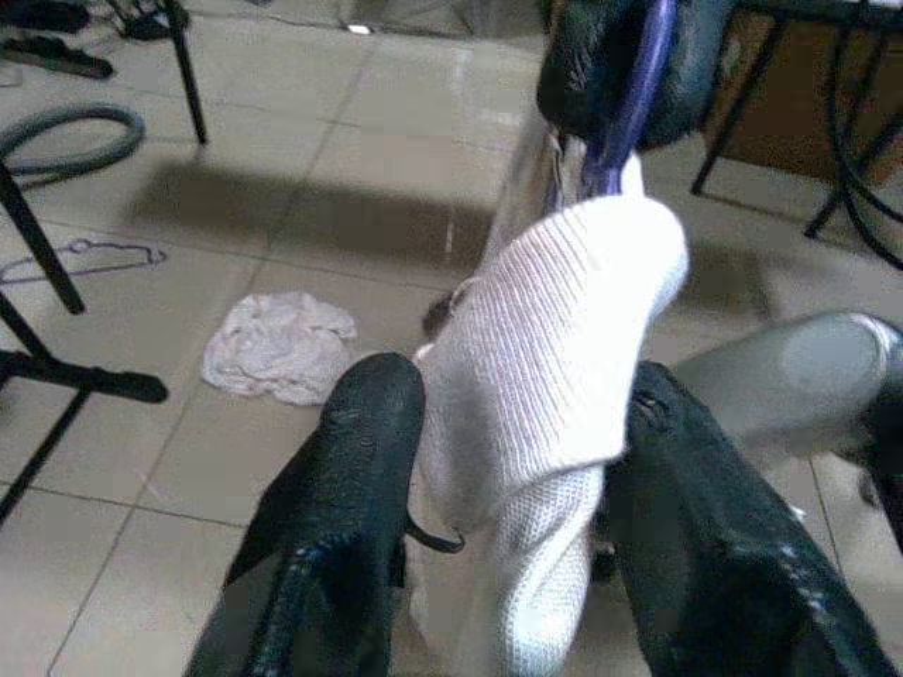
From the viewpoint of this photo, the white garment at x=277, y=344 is 98 centimeters away.
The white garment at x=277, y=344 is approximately 23 centimeters in width.
